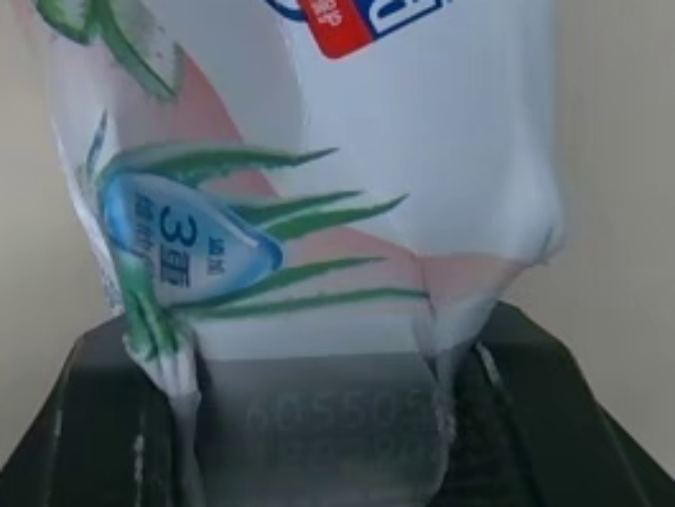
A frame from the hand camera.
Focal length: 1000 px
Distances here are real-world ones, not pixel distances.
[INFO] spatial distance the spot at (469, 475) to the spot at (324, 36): 1.4 inches
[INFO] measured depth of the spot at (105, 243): 3.0 inches
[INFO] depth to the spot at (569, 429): 2.8 inches
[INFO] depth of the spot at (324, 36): 3.3 inches
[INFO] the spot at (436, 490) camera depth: 3.1 inches
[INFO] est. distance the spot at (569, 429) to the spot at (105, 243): 1.4 inches
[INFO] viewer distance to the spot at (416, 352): 3.0 inches
